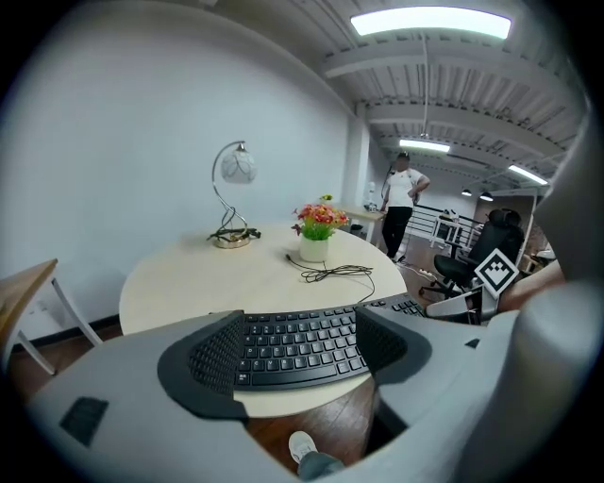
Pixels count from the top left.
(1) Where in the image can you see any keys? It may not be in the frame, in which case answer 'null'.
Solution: (297, 344)
